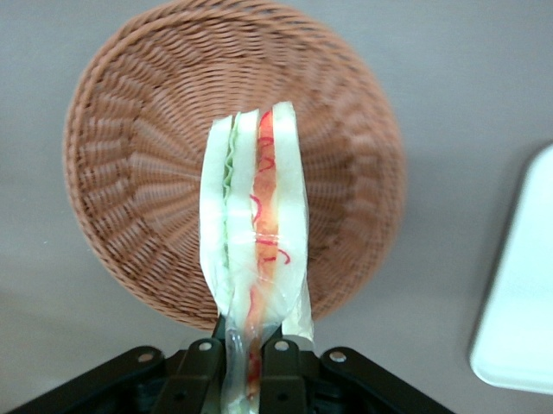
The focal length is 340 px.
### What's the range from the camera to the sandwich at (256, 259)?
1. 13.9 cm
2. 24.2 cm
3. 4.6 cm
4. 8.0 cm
1.

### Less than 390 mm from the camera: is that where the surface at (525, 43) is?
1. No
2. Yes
2.

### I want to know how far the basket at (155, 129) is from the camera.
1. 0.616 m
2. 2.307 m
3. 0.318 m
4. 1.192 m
3.

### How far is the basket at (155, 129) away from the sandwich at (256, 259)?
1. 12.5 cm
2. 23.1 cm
2.

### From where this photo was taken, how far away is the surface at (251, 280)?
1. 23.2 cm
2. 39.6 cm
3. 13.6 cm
3.

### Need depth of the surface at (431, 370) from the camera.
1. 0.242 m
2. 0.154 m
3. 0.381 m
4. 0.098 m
3.

